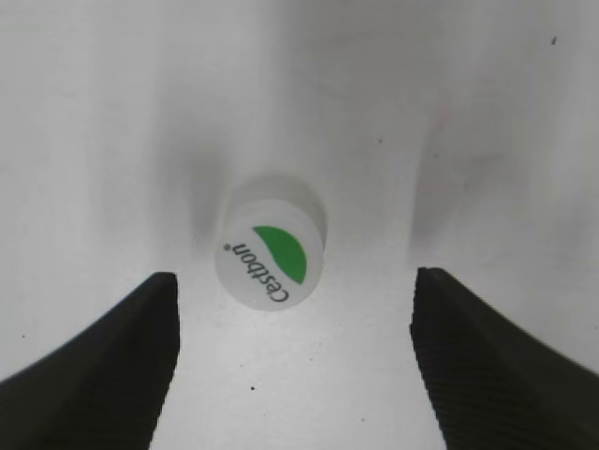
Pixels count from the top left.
Pixel (x=457, y=340) sits 9 cm from the camera.
Pixel (x=503, y=142) appears at a camera distance of 13 cm.
Checking pixel (x=498, y=171) against pixel (x=563, y=377), the one with less depth is pixel (x=563, y=377).
